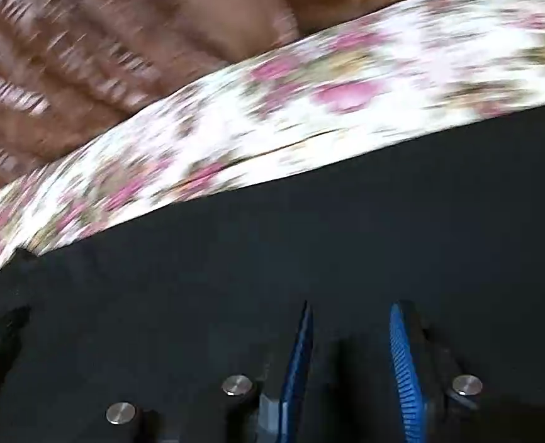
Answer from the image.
- Assess if the surface at (494, 44) is at a larger distance from the camera than the surface at (242, 403). Return JSON.
- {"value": true}
- Assess if the surface at (165, 67) is at a larger distance from the camera than the surface at (273, 201). Return JSON.
- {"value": true}
- Assess if the surface at (194, 26) is at a larger distance from the camera than the surface at (411, 55). Return JSON.
- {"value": true}
- What is the Euclidean distance between the surface at (165, 67) and the surface at (411, 55), in mm? Return JSON.
- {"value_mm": 381}
